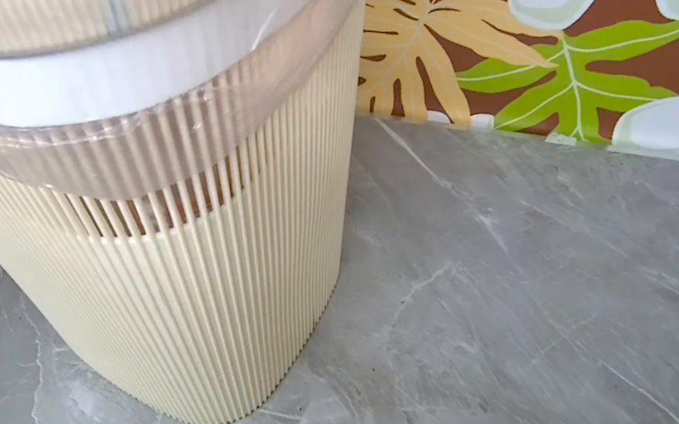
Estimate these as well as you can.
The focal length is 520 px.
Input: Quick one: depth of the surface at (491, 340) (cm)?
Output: About 40.0 cm
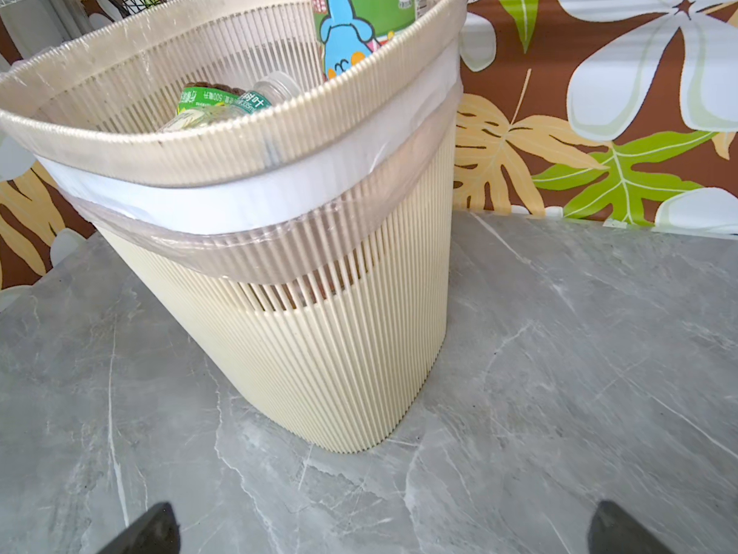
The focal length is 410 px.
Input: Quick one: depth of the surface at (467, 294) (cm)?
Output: About 47.4 cm
